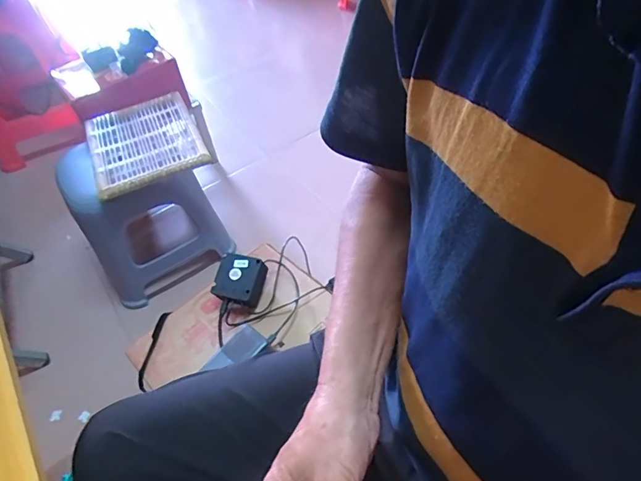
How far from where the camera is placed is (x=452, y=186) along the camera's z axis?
0.246m

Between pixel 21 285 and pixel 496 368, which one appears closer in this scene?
pixel 496 368

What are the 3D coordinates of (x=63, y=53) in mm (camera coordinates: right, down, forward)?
(-661, -481, 1141)

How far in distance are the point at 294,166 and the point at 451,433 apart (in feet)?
3.919

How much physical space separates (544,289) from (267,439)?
1.005 feet

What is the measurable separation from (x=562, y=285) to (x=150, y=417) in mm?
390

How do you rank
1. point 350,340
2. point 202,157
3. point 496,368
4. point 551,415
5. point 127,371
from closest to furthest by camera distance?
point 551,415, point 496,368, point 350,340, point 202,157, point 127,371

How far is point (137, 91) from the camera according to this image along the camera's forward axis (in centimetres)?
118.0

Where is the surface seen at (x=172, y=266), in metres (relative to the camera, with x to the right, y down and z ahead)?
(-0.356, 0.062, 1.065)

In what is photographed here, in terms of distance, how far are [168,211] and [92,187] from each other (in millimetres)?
228

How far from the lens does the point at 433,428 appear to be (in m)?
0.309

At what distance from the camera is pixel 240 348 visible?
0.654m

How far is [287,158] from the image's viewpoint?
1407mm

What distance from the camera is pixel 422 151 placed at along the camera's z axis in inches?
10.70

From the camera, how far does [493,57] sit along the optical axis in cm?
20.3

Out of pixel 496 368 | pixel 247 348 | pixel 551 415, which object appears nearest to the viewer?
pixel 551 415

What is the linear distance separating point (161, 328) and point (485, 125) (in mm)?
669

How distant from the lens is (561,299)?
20.7 centimetres

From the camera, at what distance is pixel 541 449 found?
23.6 cm

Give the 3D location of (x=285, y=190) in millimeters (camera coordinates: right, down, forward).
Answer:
(-110, -157, 1402)

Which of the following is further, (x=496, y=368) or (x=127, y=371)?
(x=127, y=371)

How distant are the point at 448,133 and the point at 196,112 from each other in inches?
46.97

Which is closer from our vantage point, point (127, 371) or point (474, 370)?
point (474, 370)
